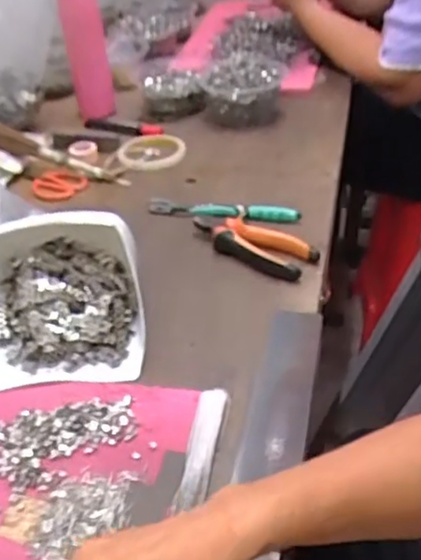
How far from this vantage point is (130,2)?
4.963ft

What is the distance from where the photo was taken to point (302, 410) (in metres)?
0.493

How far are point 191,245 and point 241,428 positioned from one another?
275 mm

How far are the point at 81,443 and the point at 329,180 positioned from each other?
0.510 metres

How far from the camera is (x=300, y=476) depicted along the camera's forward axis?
0.359 m

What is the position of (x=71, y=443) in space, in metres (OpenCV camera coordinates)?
(-0.108, 0.128, 0.469)

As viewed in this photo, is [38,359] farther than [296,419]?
Yes

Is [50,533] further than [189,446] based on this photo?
No

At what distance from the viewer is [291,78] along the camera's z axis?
1050 millimetres

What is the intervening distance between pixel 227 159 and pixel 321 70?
327 millimetres

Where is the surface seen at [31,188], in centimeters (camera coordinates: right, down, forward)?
(-23.7, -12.0, 83.2)

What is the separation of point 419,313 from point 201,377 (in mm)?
463

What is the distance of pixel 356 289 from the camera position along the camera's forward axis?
1.718 m

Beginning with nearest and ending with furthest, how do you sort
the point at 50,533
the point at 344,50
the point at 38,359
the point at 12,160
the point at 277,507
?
the point at 277,507
the point at 50,533
the point at 38,359
the point at 12,160
the point at 344,50

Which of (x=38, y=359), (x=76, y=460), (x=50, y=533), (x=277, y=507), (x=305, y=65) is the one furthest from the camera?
(x=305, y=65)

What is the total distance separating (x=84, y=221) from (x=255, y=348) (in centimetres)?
20.2

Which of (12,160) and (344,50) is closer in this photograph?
(12,160)

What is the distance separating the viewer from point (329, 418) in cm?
112.0

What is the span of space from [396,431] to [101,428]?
0.738 feet

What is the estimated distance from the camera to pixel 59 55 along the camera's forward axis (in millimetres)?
1119

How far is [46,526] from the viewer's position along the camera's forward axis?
1.358 feet

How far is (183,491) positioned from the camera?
17.13 inches

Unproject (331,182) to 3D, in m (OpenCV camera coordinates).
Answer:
(0.155, -0.124, 0.828)
